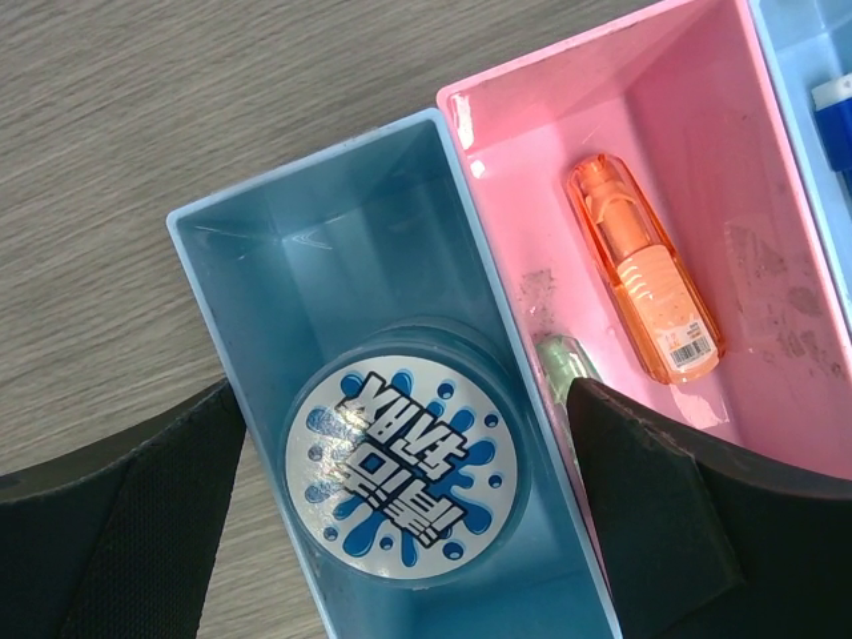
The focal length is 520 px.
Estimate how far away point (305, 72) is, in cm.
19.7
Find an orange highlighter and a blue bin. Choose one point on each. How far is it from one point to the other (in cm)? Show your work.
Orange highlighter: pixel (672, 332), depth ≈ 17.7 cm
Blue bin: pixel (341, 272), depth ≈ 19.6 cm
Gap across the image ≈ 11.8 cm
Depth gap = 19.6 - 17.7 = 1.9 cm
Distance = √(gap across the image² + depth gap²) = √(11.8² + 1.9²) = 12.0 cm
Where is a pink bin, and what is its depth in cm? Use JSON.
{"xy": [663, 87], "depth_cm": 15.9}
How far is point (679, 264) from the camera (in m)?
0.179
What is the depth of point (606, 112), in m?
0.186
